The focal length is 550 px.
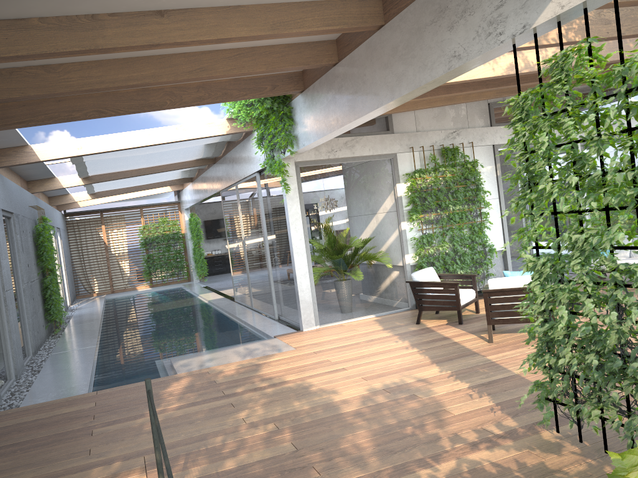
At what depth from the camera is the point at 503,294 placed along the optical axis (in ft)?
21.1

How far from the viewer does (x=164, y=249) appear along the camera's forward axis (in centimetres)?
2079

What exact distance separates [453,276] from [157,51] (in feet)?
17.5

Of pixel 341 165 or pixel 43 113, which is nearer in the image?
pixel 43 113

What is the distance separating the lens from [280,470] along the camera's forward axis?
3.84 metres

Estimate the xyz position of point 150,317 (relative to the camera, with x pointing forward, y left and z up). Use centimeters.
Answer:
(1315, 401, -186)

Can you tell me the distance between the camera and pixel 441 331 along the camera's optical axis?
745 centimetres

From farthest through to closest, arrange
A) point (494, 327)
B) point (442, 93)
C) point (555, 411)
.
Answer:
point (442, 93) > point (494, 327) > point (555, 411)

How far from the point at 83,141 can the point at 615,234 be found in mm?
7994

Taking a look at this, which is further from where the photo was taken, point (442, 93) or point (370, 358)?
point (442, 93)

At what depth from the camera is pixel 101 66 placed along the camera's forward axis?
5.31 m

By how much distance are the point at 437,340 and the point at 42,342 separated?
770 cm

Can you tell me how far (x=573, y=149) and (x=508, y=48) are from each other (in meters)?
0.92

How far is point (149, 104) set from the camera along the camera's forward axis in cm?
659

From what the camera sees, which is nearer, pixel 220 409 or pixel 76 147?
pixel 220 409

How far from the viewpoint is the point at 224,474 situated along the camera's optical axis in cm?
389

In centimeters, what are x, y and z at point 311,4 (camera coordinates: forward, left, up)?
(487, 7, 207)

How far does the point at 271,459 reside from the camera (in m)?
4.04

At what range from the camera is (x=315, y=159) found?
344 inches

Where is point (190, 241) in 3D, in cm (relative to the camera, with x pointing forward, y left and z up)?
(2044, 474, -8)

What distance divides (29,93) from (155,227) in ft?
52.7

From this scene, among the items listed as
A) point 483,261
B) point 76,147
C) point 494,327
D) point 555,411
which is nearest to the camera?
point 555,411

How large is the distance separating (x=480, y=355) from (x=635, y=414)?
2.86 metres
